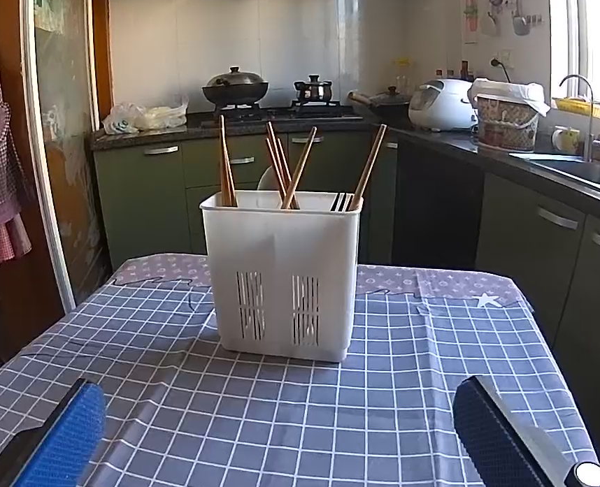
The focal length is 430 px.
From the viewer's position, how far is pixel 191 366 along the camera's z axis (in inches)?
16.32

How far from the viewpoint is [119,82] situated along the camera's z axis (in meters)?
2.103

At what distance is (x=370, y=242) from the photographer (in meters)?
2.150

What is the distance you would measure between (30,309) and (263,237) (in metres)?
1.394

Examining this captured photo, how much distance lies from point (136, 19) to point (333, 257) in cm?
225.1

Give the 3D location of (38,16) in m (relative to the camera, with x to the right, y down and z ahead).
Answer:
(-0.874, -0.799, 1.126)

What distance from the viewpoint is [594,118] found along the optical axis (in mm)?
1183

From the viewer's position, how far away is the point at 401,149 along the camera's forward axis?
1.674 m

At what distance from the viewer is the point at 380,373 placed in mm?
402

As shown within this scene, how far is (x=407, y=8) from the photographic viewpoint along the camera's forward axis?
89.63 inches

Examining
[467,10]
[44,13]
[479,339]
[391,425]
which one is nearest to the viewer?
[391,425]

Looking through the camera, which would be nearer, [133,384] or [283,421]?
[283,421]

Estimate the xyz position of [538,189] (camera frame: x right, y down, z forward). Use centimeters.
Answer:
(57.7, -13.7, 92.5)

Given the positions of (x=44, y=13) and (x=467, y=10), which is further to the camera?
(x=467, y=10)

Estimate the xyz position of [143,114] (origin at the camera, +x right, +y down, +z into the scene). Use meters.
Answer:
(-0.739, -0.626, 1.897)

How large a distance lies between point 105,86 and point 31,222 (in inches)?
42.48

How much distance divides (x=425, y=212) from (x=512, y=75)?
80.0 cm

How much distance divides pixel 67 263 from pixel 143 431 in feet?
4.143

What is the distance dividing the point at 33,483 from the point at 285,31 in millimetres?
2481

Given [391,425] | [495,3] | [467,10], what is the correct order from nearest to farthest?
1. [391,425]
2. [495,3]
3. [467,10]

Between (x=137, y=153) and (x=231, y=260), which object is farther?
(x=137, y=153)

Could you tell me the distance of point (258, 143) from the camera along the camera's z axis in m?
1.868

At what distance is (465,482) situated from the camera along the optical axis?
0.884ft
